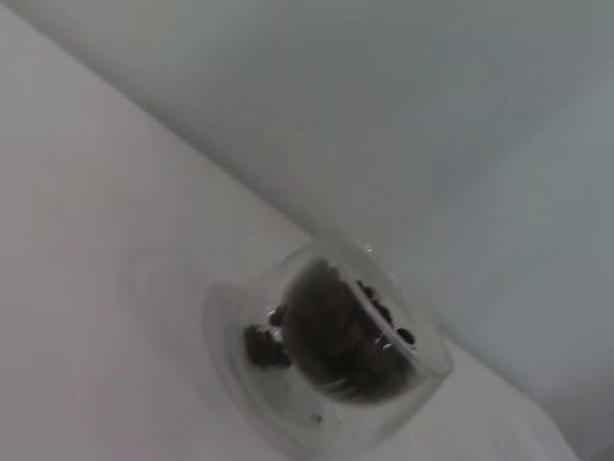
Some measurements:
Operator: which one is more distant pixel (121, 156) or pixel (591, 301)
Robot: pixel (591, 301)
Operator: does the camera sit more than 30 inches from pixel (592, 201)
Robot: no
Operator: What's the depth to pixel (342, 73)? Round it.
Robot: about 17 inches
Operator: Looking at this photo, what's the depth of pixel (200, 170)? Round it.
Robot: about 17 inches
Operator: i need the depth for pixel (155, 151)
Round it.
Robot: about 16 inches
